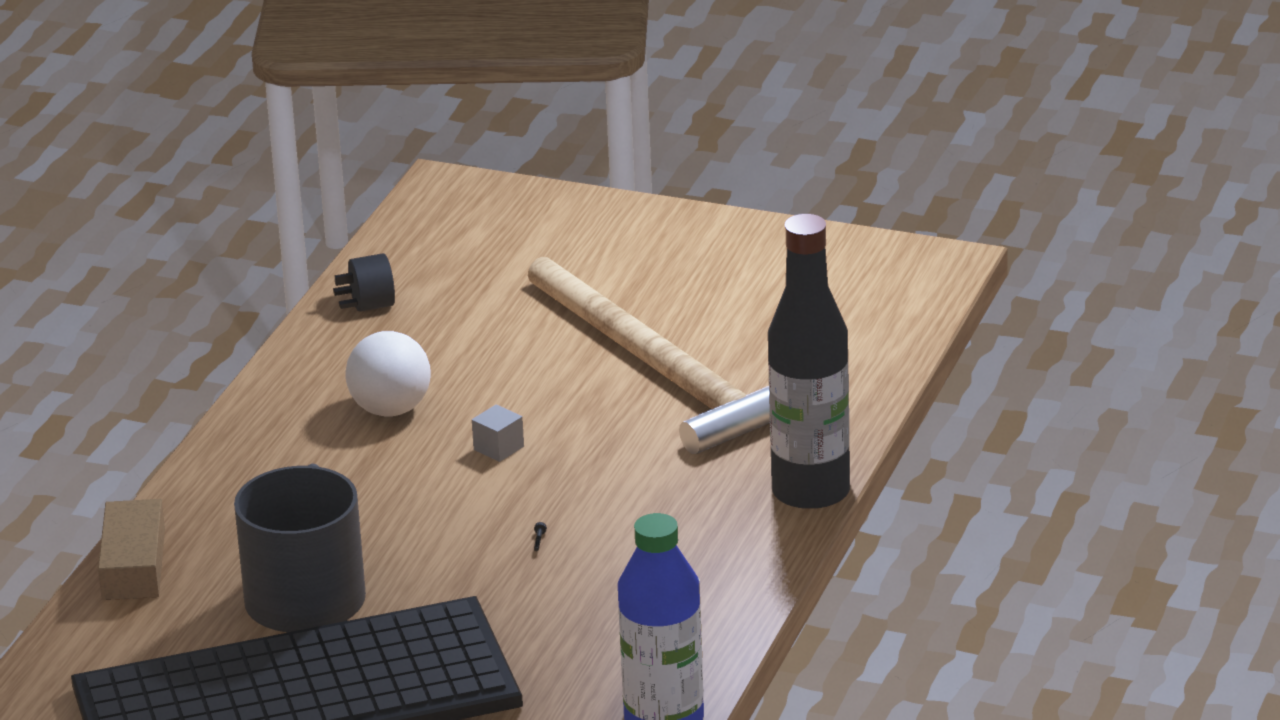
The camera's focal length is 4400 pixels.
The estimated depth of the ball at (387, 373) from the camera is 3.42 m.
In this image, the depth of the plug at (367, 283) is roughly 3.58 m.
The camera sees the cube at (497, 433) at a depth of 3.39 m.
In the comparison between the point at (582, 325) and the point at (1018, 23), the closer to the camera is the point at (582, 325).
Straight-line distance, the ball at (387, 373) to the cube at (497, 433): 0.10 m.
From the point at (787, 412) to the point at (582, 325) it is 0.33 m.
The z-distance from the camera to the hammer at (662, 357) is 3.48 m.
